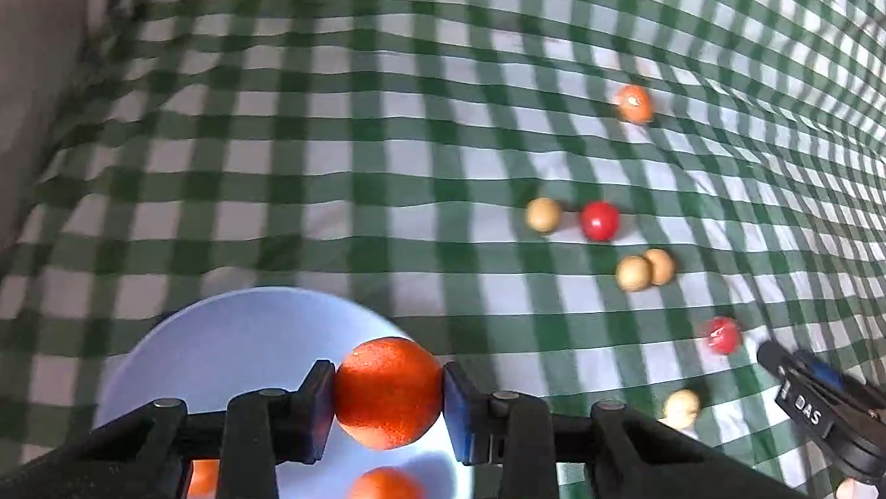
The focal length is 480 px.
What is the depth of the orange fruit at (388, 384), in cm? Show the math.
Real span ≈ 3.2 cm
Endpoints: (388, 337), (388, 449)
Span in the image = 449 − 337 = 112 px
Depth = focal length × real span ÷ span in the image = 480 × 3.2 ÷ 112 = 13.7 cm
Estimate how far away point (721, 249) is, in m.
0.372
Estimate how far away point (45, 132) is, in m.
0.298
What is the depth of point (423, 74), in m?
0.414
